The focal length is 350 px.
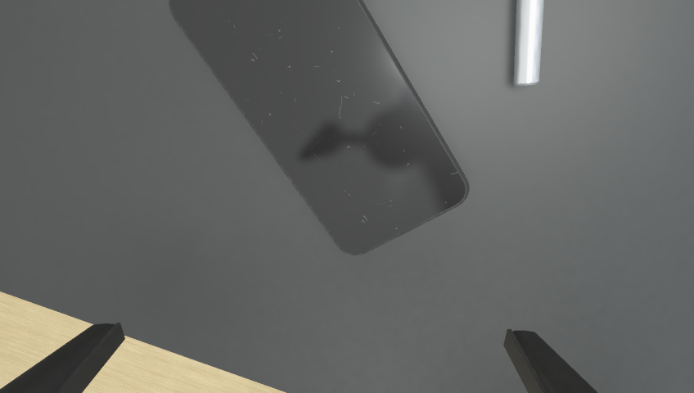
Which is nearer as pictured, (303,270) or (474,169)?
(474,169)

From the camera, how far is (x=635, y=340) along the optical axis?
185 millimetres

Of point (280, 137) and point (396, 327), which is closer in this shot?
point (280, 137)

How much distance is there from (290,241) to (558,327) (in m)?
0.156

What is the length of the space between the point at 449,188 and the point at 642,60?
9.1 cm

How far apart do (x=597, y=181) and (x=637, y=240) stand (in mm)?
38

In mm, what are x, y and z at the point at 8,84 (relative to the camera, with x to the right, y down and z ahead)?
(-186, -61, 190)

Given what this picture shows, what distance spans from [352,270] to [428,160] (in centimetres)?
7.8

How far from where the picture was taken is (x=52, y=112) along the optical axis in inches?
7.57

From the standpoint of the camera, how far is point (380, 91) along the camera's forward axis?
15.3cm

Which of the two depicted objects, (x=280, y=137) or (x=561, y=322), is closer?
(x=280, y=137)

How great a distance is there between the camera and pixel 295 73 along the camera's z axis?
156 millimetres

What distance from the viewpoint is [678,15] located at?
134mm

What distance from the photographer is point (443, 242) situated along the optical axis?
0.600 feet

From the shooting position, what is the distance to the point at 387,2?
14.8 centimetres

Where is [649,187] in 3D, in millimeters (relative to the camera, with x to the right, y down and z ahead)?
(138, -4, 158)

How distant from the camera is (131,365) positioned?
1.524 meters
